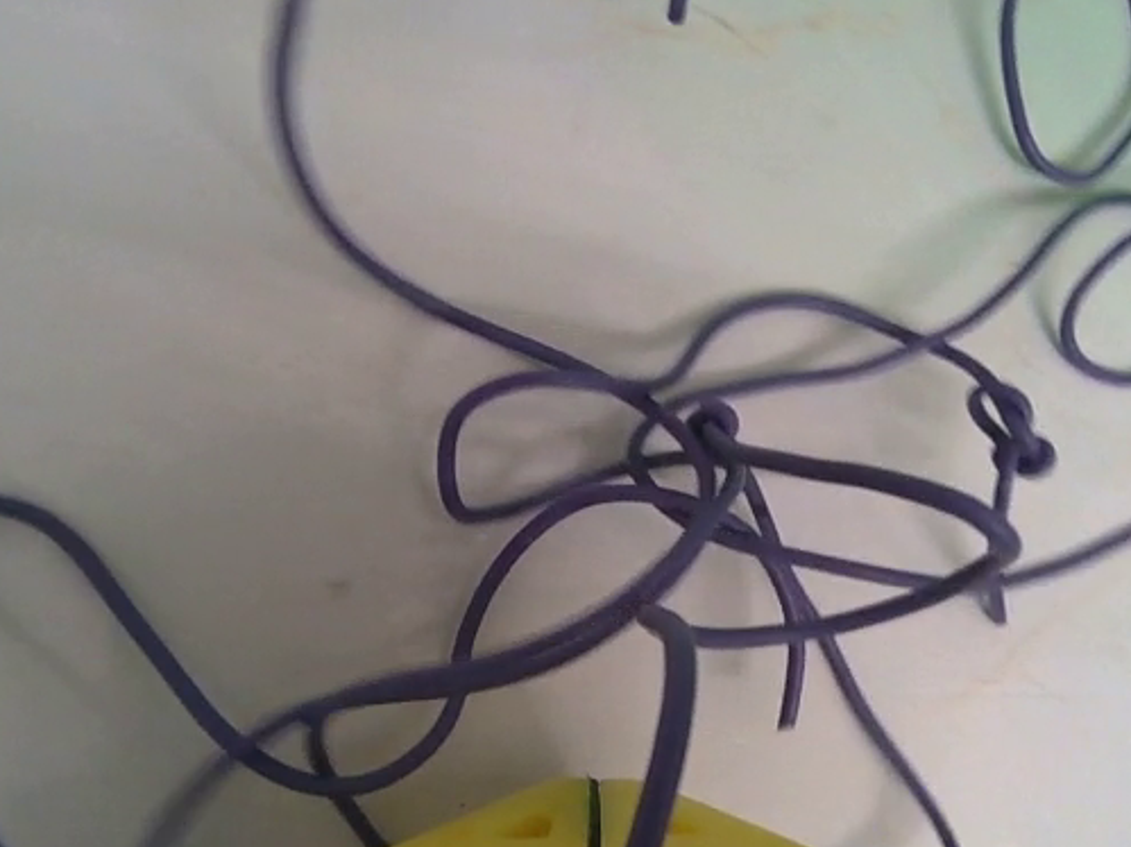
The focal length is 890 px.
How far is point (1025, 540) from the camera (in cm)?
12.2
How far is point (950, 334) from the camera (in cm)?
11.9
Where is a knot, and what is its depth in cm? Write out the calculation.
Pixel: (1027, 451)
Opposite edges: (991, 388), (1035, 477)
Apparent size = sqrt((1035 - 991)^2 + (477 - 388)^2) = 99 px
True size ≈ 1.4 cm
Distance = focal length * true size / apparent size = 890 * 1.4 / 99 = 12.6 cm
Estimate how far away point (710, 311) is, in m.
0.107
